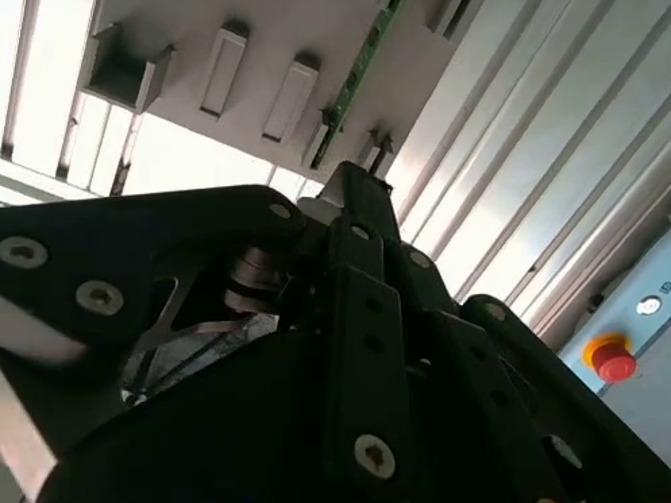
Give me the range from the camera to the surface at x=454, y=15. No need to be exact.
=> About 0.30 m
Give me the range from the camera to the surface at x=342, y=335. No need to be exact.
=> About 0.09 m
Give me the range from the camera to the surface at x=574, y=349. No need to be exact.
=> About 0.43 m
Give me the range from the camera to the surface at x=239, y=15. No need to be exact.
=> About 0.31 m
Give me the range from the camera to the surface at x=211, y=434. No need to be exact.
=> About 0.07 m
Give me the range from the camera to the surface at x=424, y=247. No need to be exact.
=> About 0.42 m
